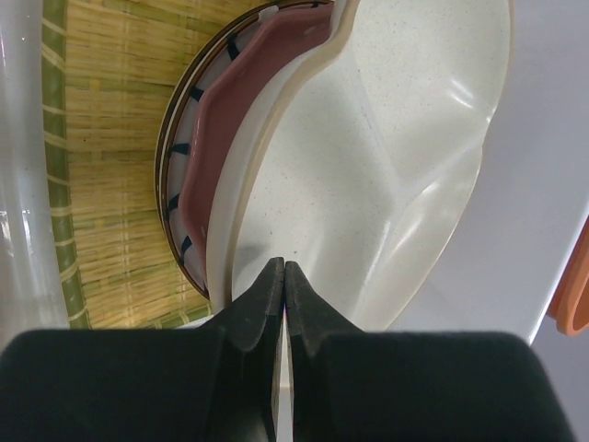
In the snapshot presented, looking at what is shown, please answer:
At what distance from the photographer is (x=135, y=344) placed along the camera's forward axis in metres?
0.03

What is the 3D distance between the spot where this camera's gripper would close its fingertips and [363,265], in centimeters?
5.0

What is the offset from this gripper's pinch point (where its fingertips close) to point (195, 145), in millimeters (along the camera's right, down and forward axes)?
(-41, -54, 16)

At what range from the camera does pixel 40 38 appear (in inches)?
5.57

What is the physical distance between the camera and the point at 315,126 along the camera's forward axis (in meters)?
0.14

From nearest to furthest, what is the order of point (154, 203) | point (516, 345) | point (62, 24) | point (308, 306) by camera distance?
point (516, 345)
point (308, 306)
point (62, 24)
point (154, 203)

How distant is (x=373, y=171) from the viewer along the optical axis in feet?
0.53

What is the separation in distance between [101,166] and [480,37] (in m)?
0.20

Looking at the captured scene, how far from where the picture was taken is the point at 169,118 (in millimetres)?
173

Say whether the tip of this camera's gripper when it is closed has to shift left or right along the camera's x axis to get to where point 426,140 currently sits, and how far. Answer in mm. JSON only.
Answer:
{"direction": "right", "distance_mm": 75}

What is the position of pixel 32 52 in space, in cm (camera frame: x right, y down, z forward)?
(-10.1, -6.8, 14.2)

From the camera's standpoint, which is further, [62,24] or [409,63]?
[409,63]

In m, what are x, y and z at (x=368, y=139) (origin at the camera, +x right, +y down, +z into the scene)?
(0.034, -0.035, 0.151)

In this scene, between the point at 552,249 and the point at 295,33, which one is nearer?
the point at 295,33

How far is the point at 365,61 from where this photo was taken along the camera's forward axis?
0.15 metres

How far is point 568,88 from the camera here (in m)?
0.24

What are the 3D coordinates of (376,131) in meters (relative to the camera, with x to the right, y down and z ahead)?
(0.039, -0.041, 0.157)

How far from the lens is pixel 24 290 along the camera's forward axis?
0.17 meters

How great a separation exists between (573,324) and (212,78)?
0.44 m

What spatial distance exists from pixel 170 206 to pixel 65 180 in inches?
1.93

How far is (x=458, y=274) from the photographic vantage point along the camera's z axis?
0.31 meters

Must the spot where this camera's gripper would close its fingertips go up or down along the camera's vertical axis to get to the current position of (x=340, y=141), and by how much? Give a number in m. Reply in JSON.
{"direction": "up", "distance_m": 0.052}

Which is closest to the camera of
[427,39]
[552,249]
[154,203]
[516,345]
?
[516,345]

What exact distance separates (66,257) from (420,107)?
19.2 centimetres

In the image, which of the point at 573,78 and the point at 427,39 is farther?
the point at 573,78

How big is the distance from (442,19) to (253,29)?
89mm

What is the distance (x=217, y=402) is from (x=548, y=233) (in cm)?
30.3
